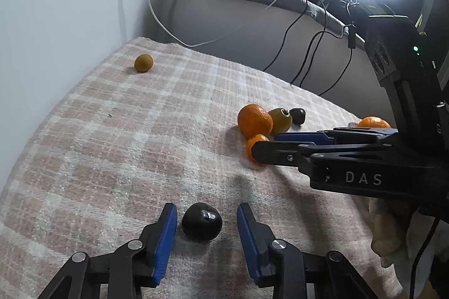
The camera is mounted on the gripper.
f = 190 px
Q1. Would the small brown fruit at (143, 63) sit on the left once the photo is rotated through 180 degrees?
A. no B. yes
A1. A.

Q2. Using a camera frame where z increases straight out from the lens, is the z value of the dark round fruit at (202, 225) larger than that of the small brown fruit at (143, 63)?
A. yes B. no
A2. B.

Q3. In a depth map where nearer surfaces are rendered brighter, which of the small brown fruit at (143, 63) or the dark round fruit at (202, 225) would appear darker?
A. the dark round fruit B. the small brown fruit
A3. B.

